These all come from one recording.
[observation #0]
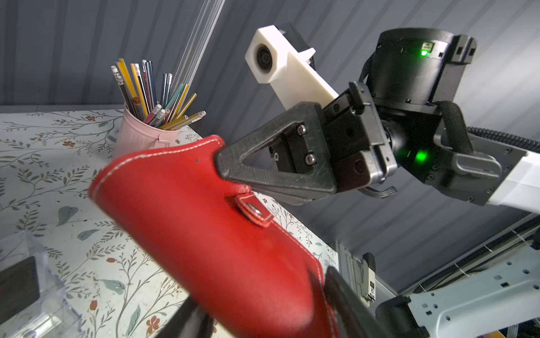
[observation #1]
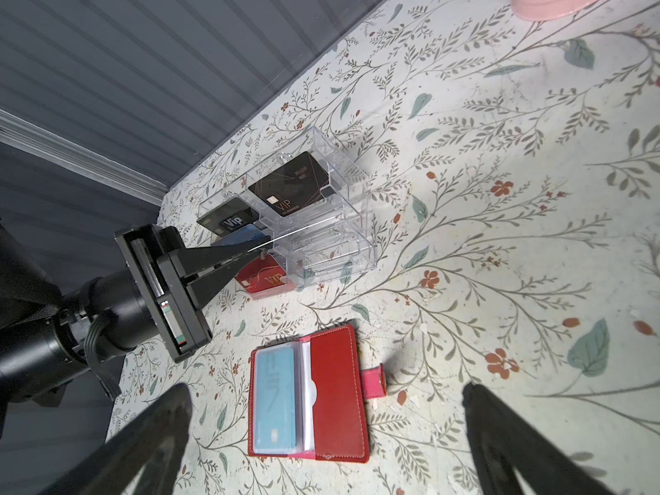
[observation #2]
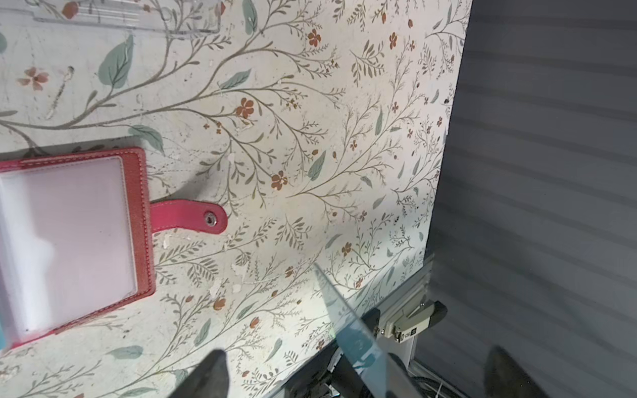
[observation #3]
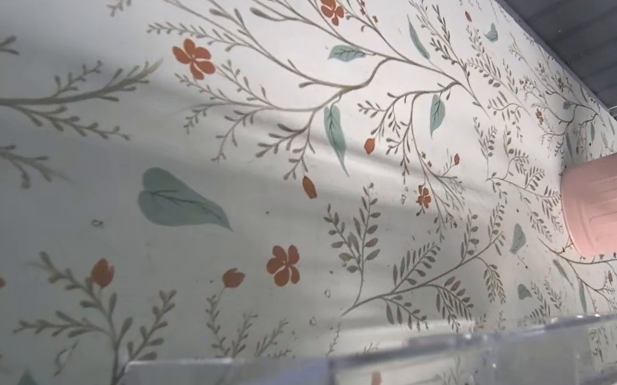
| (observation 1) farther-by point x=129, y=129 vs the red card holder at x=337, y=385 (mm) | 373 |
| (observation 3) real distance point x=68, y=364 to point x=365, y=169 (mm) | 147 |
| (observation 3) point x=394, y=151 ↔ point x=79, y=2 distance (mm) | 150 |
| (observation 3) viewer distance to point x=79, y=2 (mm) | 160 |
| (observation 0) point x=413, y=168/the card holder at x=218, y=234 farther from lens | point x=413, y=168 |
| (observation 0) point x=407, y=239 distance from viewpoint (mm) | 588 |
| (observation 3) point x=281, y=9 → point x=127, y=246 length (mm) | 126 |
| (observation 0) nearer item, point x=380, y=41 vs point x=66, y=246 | point x=380, y=41 |
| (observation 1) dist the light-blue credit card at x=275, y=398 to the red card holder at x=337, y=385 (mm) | 79 |
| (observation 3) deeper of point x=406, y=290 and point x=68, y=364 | point x=406, y=290 |
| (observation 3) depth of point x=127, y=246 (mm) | 146 |
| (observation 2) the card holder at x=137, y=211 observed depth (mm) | 239 |
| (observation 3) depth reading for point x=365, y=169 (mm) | 223 |
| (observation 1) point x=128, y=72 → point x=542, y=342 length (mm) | 720 |
